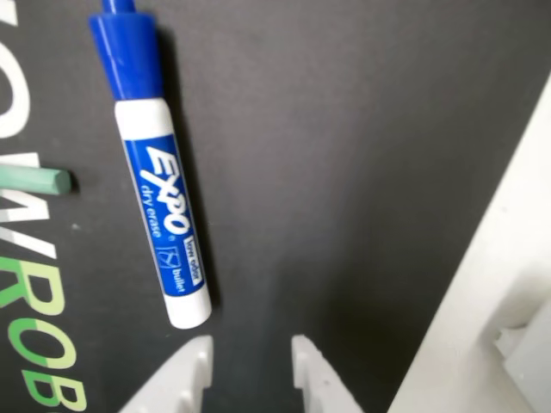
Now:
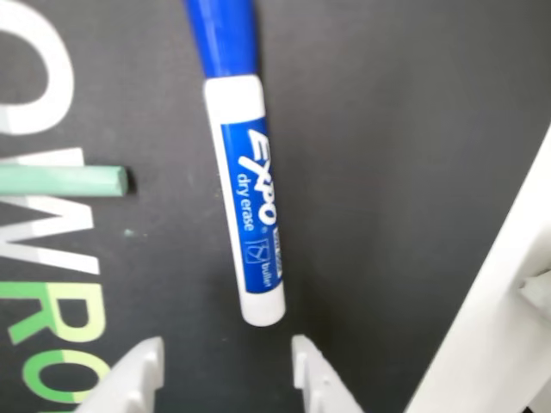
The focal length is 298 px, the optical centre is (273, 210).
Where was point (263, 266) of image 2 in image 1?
[174, 272]
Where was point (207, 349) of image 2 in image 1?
[152, 342]
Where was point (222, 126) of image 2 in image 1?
[127, 141]
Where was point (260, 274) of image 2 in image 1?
[172, 279]
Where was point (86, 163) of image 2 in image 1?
[40, 166]
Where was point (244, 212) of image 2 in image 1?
[150, 219]
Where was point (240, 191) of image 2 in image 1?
[145, 200]
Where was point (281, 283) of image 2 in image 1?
[202, 288]
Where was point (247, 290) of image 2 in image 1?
[166, 292]
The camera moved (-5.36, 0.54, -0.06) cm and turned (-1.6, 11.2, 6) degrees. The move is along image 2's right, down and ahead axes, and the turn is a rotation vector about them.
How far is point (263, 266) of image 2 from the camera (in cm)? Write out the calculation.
Same point in image 1: (174, 272)
Lens distortion: small
With the camera's turn undone = (174, 272) rotated by (1.6, -11.2, -6) degrees = (112, 282)
Disparity in x = 112 - 263 = -151 px
Pixels from centre = 112 - 273 = -161 px
Depth = (focal length * move right - pixels from centre * move ahead) / disparity = (298 * (-5.36) - (-161) * (-0.06)) / (-151) = (-1597.28 - 9.66) / (-151) = -1606.94 / (-151) = 10.6 cm
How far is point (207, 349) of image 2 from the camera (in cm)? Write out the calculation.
Same point in image 1: (152, 342)
Lens distortion: small
With the camera's turn undone = (152, 342) rotated by (1.6, -11.2, -6) degrees = (96, 361)
Disparity in x = 96 - 207 = -111 px
Pixels from centre = 96 - 273 = -177 px
Depth = (focal length * move right - pixels from centre * move ahead) / disparity = (298 * (-5.36) - (-177) * (-0.06)) / (-111) = (-1597.28 - 10.62) / (-111) = -1607.9 / (-111) = 14.5 cm
